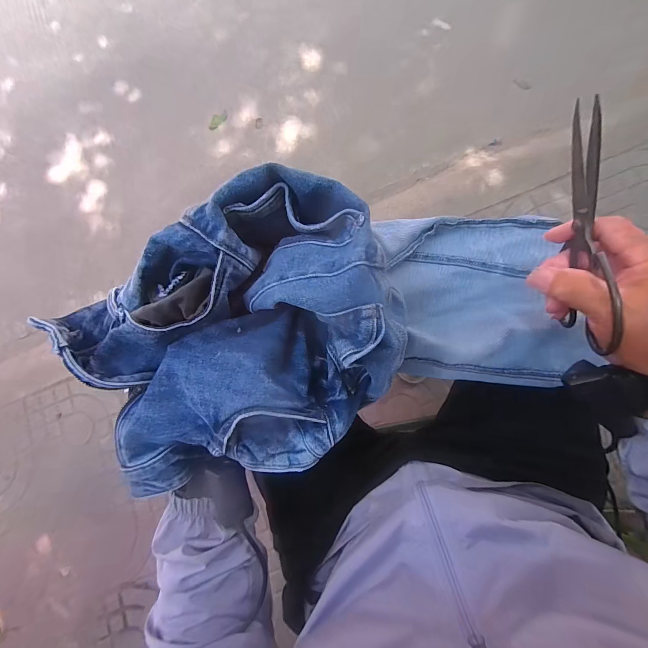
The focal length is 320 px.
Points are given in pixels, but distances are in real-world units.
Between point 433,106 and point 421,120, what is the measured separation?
62mm

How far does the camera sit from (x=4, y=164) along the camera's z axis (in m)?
1.169

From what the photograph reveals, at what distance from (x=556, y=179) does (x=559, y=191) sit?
0.040m

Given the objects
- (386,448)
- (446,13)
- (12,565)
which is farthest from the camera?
(446,13)

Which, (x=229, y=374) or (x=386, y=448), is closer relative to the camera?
(x=229, y=374)

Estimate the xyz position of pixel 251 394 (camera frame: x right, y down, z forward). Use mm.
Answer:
(-57, 55, 250)

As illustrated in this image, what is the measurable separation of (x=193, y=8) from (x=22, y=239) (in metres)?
1.052

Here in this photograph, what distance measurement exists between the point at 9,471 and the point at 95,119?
120.5 cm

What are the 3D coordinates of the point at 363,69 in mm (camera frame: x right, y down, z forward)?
(139, -902, 1125)

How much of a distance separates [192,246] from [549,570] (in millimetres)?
374

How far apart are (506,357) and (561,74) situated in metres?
1.220

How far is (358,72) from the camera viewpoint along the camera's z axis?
112.4 cm

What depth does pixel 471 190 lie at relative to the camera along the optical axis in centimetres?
94.3

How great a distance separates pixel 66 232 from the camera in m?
1.132

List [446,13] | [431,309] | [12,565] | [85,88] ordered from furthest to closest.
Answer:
[85,88] > [446,13] > [12,565] > [431,309]

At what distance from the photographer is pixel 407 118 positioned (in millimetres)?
1110

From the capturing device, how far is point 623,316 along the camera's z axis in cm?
24.8

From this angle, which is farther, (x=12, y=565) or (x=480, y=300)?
(x=12, y=565)

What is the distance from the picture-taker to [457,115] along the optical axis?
1.096m

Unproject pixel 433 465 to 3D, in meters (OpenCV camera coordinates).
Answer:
(0.146, 0.189, 0.424)

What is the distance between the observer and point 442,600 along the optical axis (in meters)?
0.268

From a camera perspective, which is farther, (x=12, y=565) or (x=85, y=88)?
(x=85, y=88)

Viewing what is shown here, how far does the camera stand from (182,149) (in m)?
1.127
